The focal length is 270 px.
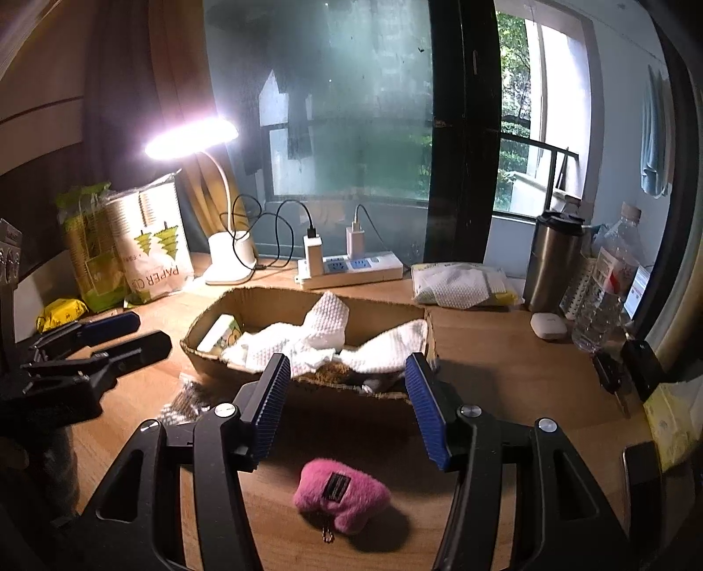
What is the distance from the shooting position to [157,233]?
387mm

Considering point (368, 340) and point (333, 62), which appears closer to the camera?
point (368, 340)

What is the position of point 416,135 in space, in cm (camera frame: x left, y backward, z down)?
(-14.7, -49.5, -32.1)

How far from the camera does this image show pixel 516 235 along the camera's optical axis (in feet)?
5.804

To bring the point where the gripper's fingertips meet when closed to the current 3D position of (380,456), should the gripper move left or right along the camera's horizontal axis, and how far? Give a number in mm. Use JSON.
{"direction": "right", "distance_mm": 30}

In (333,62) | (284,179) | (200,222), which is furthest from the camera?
(284,179)

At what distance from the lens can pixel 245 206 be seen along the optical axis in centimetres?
53.5

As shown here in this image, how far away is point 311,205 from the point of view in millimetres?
616

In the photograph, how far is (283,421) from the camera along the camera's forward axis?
24.6 cm

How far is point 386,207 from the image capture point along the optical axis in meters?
0.594

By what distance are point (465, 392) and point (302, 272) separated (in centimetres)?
32.7

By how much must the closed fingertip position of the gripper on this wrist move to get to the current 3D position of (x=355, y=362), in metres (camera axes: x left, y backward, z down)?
(-0.008, -0.136, 0.039)

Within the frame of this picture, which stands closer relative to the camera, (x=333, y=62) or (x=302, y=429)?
(x=302, y=429)

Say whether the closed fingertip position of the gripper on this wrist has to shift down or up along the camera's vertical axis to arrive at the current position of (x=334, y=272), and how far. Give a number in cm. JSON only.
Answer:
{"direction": "up", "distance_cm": 6.3}

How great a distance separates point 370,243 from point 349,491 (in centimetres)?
55.0

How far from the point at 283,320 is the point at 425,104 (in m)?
0.502

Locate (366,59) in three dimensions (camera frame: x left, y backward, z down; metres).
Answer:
(-0.040, -0.416, -0.474)

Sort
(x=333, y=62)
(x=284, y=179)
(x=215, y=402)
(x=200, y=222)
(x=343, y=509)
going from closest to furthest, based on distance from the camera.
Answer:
(x=343, y=509) < (x=215, y=402) < (x=333, y=62) < (x=200, y=222) < (x=284, y=179)

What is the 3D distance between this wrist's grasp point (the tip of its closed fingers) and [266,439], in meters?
0.060

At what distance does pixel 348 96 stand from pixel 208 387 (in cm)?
57.6

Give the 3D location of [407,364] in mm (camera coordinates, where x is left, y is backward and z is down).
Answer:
(-28, -122, 36)

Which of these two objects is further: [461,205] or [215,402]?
[461,205]

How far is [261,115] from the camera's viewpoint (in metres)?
0.505

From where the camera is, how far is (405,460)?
207 millimetres

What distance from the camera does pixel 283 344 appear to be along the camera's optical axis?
0.886ft

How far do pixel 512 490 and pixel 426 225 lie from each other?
54.8 cm

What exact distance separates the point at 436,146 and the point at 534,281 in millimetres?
334
